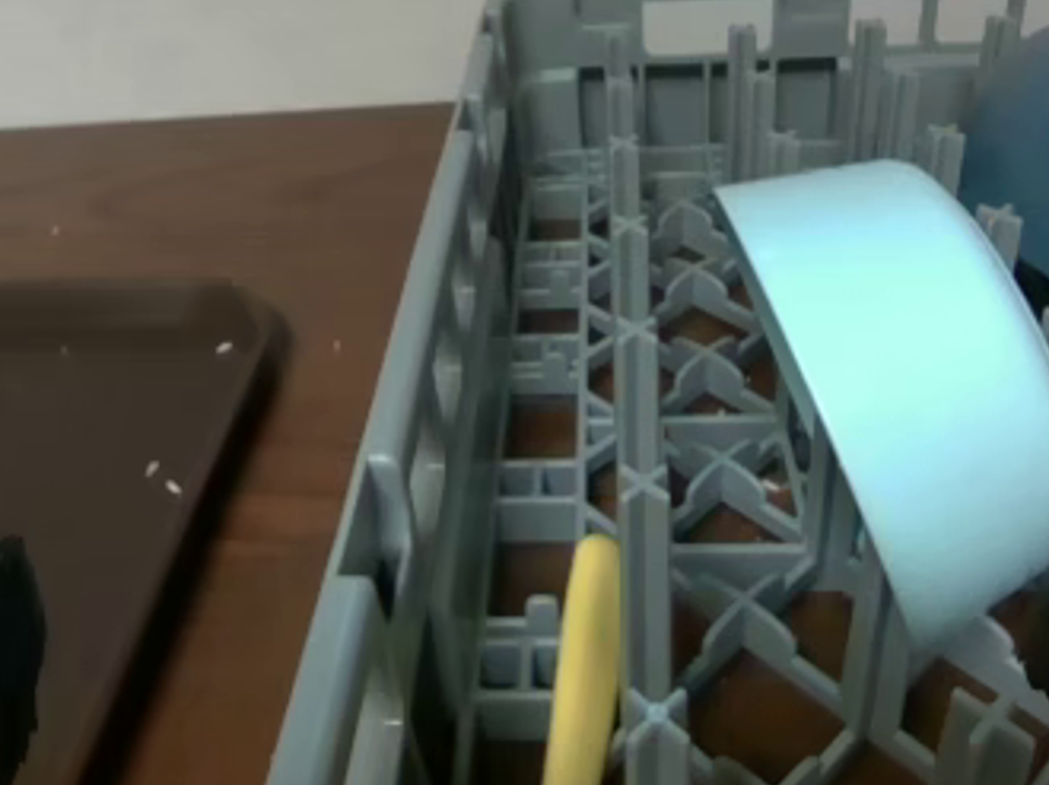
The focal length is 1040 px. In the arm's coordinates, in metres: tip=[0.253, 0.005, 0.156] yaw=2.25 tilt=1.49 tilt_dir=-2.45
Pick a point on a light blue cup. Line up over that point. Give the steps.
Light blue cup: at (917, 392)
Going straight down, the gripper lands: below the image
Error right in the image ≈ 0.069 m
Error up in the image ≈ 0.092 m
Image right, in the arm's axes = (cos(yaw), sin(yaw)) = (cos(2.25), sin(2.25)) = (-0.628, 0.778)
Image up, in the arm's axes = (-sin(yaw), cos(yaw)) = (-0.778, -0.628)
Move = error right × image right + error up × image up = 0.069 × (-0.628, 0.778) + 0.092 × (-0.778, -0.628) = (-0.115, -0.004) m
Target = tip + move = (0.253, 0.005) + (-0.115, -0.004) = (0.138, 0.001) m
Distance to move = √((-0.115)² + (-0.004)²) = 0.115 m
Lined up already (within 0.02 m)? 0.115 ≥ 0.02, so no
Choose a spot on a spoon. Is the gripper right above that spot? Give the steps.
Spoon: at (586, 662)
Going straight down, the gripper lands: below the image
Error right in the image ≈ 0.001 m
Error up in the image ≈ 0.098 m
Image right, in the arm's axes = (cos(yaw), sin(yaw)) = (cos(2.25), sin(2.25)) = (-0.628, 0.778)
Image up, in the arm's axes = (-sin(yaw), cos(yaw)) = (-0.778, -0.628)
Move = error right × image right + error up × image up = 0.001 × (-0.628, 0.778) + 0.098 × (-0.778, -0.628) = (-0.077, -0.061) m
Target = tip + move = (0.253, 0.005) + (-0.077, -0.061) = (0.176, -0.056) m
Distance to move = √((-0.077)² + (-0.061)²) = 0.098 m
Lined up (within 0.02 m)? 0.098 ≥ 0.02, so no
